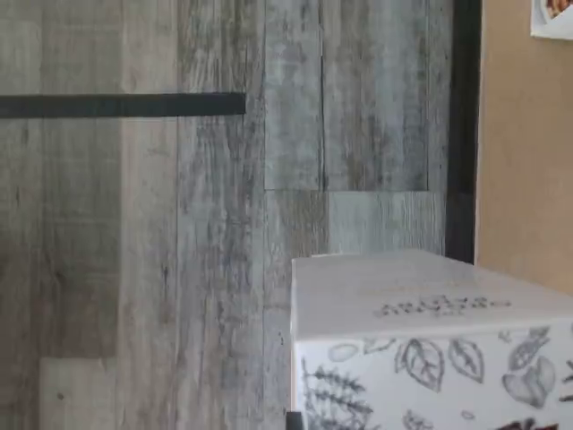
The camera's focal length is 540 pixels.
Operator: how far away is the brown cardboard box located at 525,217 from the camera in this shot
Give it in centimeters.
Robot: About 37.1 cm.
